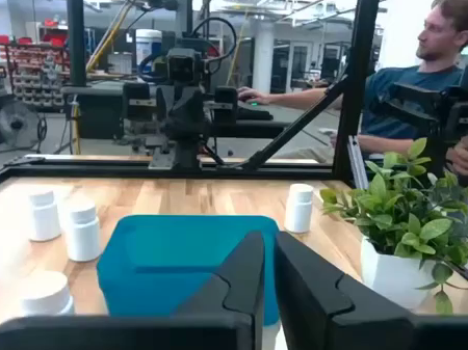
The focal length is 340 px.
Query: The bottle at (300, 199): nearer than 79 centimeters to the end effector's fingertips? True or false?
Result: True.
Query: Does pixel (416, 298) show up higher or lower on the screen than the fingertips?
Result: Pixel (416, 298) is lower in the image.
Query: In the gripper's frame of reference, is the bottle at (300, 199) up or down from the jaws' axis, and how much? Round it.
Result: In the end effector's frame, the vertical correction needed to align with the bottle at (300, 199) is 4 inches down.
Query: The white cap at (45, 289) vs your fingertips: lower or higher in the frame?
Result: In the frame, the white cap at (45, 289) appears lower than the fingertips.
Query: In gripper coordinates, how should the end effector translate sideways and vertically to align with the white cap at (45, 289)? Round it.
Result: The gripper should go 6 inches to the left and 4 inches down.
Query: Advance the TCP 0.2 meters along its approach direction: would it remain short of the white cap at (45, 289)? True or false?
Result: False.
